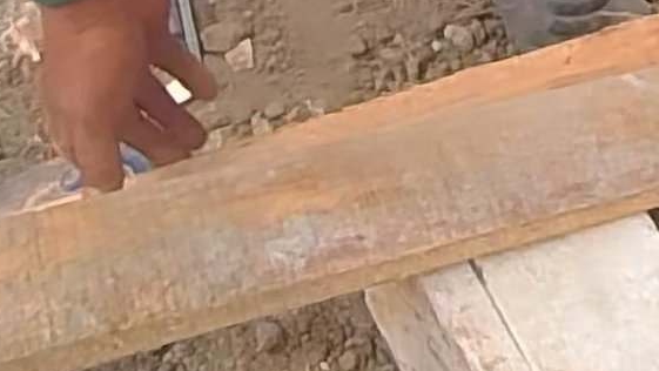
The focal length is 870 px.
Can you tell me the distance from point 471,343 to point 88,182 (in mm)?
252

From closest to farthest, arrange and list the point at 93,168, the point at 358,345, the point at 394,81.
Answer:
the point at 93,168 → the point at 358,345 → the point at 394,81

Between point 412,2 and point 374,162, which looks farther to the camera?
point 412,2

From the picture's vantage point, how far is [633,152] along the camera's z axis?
0.337m

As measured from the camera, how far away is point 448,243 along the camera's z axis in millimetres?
318

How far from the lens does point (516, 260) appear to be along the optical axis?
0.356m

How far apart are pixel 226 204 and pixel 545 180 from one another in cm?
12.1

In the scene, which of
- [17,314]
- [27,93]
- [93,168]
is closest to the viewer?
[17,314]

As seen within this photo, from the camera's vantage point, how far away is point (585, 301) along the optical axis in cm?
34.5

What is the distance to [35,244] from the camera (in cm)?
31.3

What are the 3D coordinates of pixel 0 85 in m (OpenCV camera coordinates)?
(-0.283, -0.087, 0.782)

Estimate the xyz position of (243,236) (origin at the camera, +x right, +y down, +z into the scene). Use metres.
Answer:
(-0.030, 0.018, 0.317)

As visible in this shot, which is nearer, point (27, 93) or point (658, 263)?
point (658, 263)

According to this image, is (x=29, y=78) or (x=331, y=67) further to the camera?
(x=29, y=78)

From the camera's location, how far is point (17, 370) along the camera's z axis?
30.3 centimetres

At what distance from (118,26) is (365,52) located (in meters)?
0.238

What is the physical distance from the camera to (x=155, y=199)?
0.323 m

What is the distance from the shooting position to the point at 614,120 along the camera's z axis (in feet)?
1.130

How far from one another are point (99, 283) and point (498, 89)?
29.8 centimetres

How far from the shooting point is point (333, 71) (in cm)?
68.2

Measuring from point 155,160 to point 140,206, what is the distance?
0.268 m

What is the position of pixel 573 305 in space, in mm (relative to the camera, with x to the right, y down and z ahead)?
(98, 49, 345)

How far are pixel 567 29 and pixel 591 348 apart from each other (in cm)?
26.8
